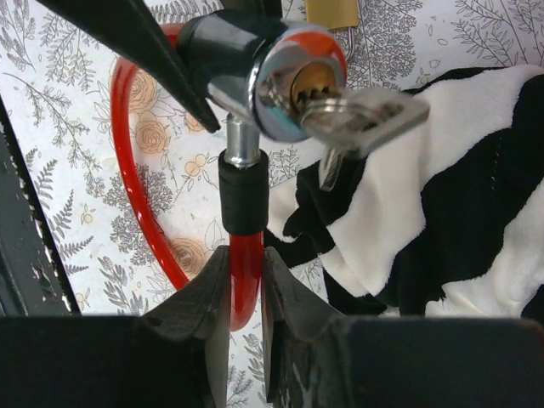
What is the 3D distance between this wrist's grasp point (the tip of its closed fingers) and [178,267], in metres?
0.16

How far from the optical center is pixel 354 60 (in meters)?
0.28

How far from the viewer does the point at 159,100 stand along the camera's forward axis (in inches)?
11.47

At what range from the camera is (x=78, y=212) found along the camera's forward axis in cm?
30.6

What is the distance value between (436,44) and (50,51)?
0.30m

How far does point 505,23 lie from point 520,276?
184 millimetres

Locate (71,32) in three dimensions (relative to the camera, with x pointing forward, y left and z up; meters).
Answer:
(0.287, 0.162, 0.139)

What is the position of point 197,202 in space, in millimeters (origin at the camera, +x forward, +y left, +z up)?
(301, 62, 1)

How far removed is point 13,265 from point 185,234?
16.4 cm

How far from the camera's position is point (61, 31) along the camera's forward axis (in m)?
0.29

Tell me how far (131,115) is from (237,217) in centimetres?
22.0

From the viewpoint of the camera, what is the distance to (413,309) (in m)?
0.24

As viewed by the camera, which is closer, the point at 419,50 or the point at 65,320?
the point at 65,320

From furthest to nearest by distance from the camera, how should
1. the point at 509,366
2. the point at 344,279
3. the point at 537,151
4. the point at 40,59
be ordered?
the point at 40,59 > the point at 344,279 > the point at 537,151 > the point at 509,366

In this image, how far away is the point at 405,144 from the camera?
0.23 metres

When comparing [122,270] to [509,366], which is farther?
[122,270]

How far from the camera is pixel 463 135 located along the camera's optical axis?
0.699 feet

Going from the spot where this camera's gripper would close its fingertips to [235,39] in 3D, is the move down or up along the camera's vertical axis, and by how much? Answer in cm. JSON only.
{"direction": "up", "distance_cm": 5.7}

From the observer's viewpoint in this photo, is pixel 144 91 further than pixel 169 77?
Yes

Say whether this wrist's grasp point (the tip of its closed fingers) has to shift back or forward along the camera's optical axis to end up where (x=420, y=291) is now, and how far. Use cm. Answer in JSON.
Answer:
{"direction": "forward", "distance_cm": 8.4}

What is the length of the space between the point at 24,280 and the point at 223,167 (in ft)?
1.00

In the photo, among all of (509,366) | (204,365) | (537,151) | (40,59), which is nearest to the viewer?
(509,366)

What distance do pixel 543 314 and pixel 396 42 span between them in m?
0.20

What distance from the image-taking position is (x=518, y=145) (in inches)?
7.72

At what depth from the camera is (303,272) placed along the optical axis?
30.4cm

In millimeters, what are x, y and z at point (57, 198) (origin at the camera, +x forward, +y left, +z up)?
(305, 185, 5)

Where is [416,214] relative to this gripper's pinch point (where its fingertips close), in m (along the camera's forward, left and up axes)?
(0.068, -0.093, 0.014)
